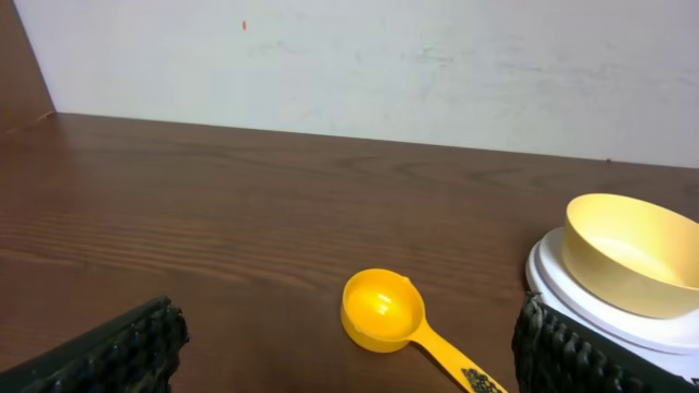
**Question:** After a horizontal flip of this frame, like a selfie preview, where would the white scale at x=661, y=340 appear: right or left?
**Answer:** left

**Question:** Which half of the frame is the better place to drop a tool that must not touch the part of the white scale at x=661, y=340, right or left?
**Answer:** left

